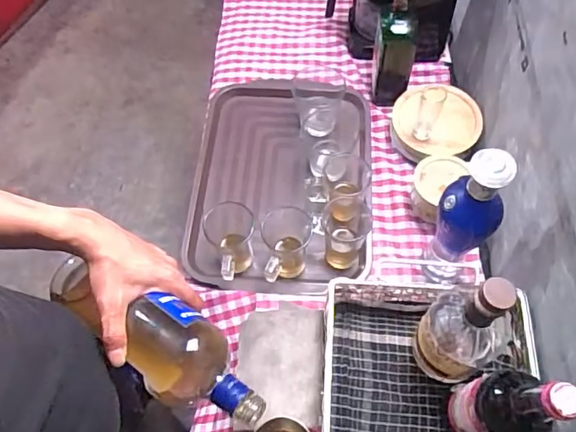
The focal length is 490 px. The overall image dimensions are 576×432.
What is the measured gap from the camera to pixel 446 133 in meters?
0.852

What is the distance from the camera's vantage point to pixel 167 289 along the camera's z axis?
514mm

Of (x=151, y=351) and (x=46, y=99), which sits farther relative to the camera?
(x=46, y=99)

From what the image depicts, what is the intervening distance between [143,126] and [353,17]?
1057mm

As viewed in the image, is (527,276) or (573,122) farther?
(527,276)

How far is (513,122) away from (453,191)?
18.5 cm

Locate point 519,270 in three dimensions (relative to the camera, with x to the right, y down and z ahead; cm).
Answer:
(31.7, 7.5, 65.6)

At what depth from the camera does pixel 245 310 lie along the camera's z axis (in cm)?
72.3

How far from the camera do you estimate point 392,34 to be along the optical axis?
0.816 m

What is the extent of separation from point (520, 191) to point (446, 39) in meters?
0.451

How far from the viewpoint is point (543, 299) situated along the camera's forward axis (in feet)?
1.948

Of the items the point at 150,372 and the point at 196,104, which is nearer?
the point at 150,372

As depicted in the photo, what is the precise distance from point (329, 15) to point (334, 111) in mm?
250

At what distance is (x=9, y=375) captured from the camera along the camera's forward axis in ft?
1.199

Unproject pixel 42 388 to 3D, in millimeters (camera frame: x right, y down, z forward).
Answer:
(-194, 137, 393)

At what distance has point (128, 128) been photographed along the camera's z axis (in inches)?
71.85

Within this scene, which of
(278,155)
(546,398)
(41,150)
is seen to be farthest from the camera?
(41,150)

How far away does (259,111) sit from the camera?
93.5 centimetres

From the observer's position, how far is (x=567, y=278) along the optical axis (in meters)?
0.535

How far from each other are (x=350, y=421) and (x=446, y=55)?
0.725m

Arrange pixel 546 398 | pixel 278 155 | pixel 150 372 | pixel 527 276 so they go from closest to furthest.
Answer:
pixel 546 398 → pixel 150 372 → pixel 527 276 → pixel 278 155

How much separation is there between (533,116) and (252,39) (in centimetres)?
64.2

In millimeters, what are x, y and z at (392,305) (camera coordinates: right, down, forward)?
(146, 126, 679)
